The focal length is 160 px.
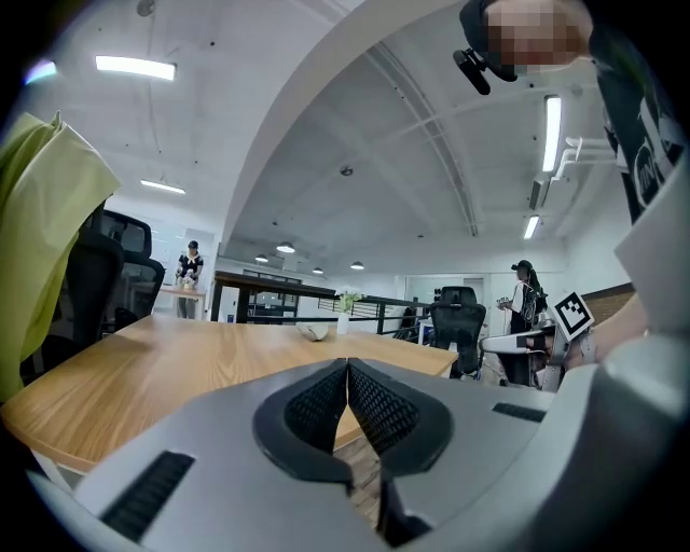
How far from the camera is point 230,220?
2.765 m

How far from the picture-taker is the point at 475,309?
1242 mm

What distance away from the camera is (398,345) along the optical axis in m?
0.778

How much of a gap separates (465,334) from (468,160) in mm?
2930

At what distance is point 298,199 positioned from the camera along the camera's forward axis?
408.3cm

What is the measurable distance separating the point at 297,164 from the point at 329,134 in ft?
3.273

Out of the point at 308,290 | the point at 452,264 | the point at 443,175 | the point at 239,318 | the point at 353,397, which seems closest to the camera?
the point at 353,397

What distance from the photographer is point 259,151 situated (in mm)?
1237

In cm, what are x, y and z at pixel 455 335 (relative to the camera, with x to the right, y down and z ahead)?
(110.3, 58.7, 136.8)

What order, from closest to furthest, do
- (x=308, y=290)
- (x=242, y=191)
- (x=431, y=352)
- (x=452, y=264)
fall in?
(x=431, y=352) → (x=308, y=290) → (x=242, y=191) → (x=452, y=264)

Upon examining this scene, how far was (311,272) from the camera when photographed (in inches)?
268.69

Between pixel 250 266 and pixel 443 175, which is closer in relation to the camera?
pixel 443 175

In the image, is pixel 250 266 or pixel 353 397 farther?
pixel 250 266

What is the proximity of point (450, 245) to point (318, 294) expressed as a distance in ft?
18.994

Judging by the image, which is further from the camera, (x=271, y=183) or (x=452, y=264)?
(x=452, y=264)

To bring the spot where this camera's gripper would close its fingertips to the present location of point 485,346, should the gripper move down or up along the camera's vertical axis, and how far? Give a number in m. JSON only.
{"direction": "down", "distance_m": 0.063}

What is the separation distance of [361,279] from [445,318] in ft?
16.172

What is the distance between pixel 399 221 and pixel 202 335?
531.9cm

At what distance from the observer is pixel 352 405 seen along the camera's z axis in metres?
0.087

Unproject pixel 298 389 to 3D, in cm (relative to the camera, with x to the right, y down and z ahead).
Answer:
(-2.1, 5.3, 6.5)

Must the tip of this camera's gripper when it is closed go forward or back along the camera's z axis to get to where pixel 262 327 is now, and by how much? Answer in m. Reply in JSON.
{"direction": "forward", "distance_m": 0.689}

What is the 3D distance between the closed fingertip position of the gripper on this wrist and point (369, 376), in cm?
3.0

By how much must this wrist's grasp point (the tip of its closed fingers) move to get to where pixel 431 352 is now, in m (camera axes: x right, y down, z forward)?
(0.408, 0.304, 0.563)

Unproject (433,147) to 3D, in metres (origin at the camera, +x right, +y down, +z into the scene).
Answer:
(1.492, -2.136, 2.063)

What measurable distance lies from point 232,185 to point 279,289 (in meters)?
4.598

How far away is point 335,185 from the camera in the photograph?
355.2 centimetres

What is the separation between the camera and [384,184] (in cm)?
340.2
